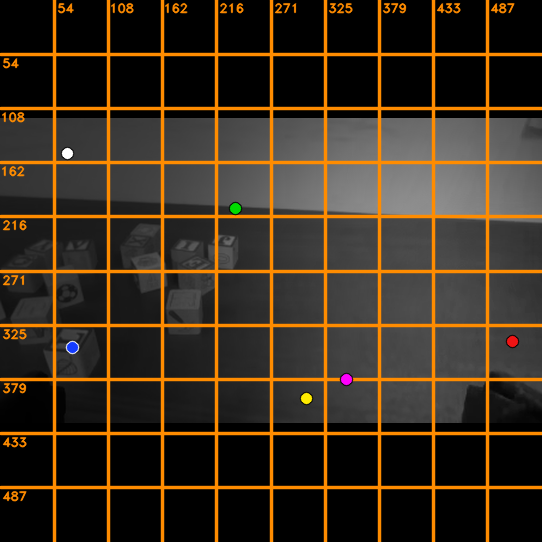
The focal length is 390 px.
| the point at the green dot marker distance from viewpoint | 0.627 m. |
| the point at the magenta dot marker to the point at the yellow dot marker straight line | 0.040 m. |
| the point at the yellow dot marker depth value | 0.311 m. |
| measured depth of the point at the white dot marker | 0.587 m. |
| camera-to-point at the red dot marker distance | 0.389 m. |
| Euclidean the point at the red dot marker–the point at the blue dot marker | 0.398 m. |
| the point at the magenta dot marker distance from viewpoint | 0.330 m. |
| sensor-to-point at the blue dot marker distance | 0.298 m. |
